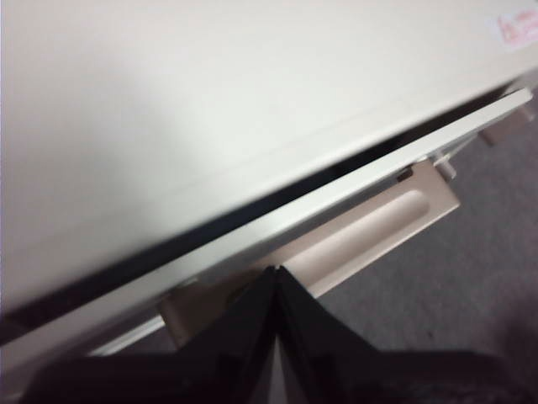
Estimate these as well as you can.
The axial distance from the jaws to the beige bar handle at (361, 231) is 29 mm.
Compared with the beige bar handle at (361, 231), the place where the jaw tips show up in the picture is lower.
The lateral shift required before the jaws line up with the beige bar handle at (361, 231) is 33 mm to the right.
